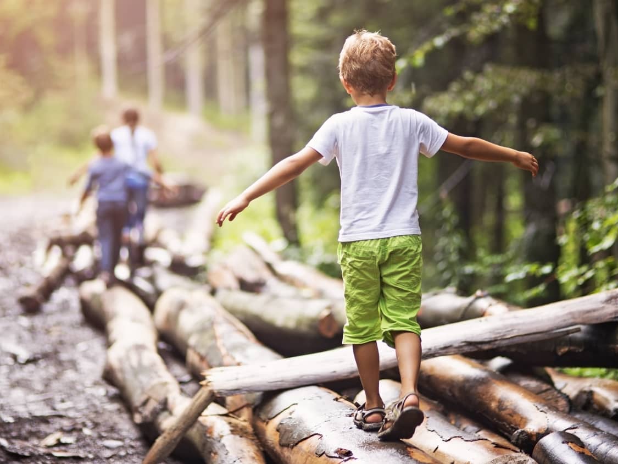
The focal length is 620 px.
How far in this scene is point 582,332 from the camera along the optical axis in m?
3.98

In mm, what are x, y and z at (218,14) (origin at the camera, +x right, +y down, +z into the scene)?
(-1460, -3524, 10059)

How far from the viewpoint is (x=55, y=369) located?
231 inches

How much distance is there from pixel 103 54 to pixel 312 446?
3905 cm

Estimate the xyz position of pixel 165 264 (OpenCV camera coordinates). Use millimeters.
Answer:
(-2015, 457, 8674)

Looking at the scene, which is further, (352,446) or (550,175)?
(550,175)

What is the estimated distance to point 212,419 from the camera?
3.99 m

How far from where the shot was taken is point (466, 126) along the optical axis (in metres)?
11.5

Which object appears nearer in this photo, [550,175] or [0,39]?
[550,175]

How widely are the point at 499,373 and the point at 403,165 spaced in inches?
71.0

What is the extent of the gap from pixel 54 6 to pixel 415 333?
35176 mm

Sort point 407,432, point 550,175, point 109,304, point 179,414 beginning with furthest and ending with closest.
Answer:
point 550,175
point 109,304
point 179,414
point 407,432

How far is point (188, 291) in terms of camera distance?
6.51 meters

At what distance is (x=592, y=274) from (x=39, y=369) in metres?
4.95

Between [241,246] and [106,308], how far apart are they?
188 cm

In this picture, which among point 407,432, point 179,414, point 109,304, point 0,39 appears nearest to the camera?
point 407,432

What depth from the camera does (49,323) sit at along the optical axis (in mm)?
7341

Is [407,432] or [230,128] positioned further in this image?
[230,128]

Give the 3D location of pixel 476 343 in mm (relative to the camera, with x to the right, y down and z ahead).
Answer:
(1040, 695, 3919)

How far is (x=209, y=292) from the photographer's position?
704cm

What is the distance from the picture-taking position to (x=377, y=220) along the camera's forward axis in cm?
331

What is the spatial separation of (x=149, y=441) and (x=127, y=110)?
5.62 meters

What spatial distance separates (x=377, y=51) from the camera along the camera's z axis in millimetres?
3179
